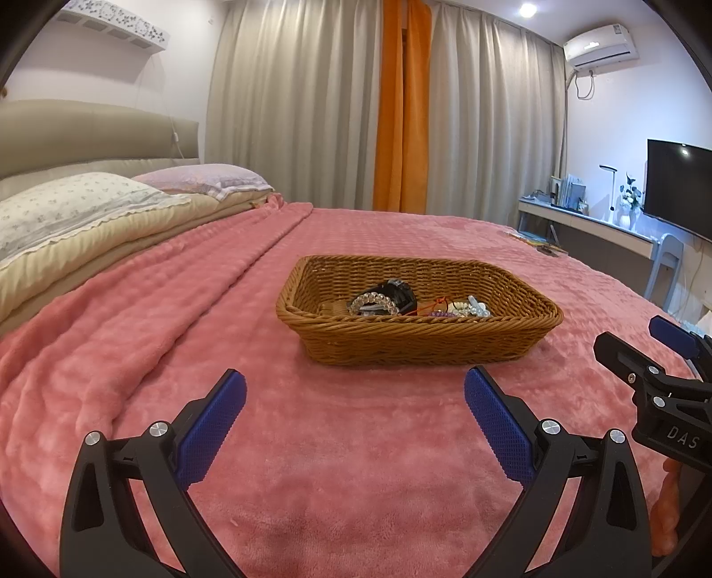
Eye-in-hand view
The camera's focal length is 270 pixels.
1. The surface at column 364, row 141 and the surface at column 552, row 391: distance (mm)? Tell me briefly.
Approximately 2010 millimetres.
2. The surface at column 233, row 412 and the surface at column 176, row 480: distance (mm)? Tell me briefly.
Approximately 45 millimetres.
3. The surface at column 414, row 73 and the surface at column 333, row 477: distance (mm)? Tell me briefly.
Approximately 2363 millimetres.
